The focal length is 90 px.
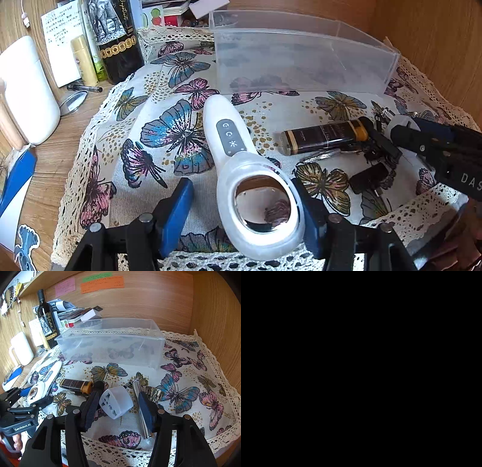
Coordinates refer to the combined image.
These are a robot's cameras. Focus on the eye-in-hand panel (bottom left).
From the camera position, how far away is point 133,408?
0.450 ft

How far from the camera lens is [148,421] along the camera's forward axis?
0.238 ft

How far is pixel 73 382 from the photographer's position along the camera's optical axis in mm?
164

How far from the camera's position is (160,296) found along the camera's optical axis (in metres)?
0.265

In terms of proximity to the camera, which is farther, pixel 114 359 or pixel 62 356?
pixel 62 356

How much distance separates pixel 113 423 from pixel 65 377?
0.150 m

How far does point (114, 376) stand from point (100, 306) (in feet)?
1.181

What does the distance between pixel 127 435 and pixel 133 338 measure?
0.158m

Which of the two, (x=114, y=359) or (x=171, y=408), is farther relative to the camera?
(x=114, y=359)

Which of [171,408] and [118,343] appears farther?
[118,343]

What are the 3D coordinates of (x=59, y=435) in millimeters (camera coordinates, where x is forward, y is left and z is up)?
(54, 50, -55)

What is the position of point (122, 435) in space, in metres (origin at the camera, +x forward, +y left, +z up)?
(0.107, -0.006, -0.088)

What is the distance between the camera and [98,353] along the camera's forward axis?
0.201 metres

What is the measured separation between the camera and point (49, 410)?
132 millimetres

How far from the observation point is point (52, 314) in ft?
0.849

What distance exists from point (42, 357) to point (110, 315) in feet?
1.172

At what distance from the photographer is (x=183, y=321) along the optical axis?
0.998 ft
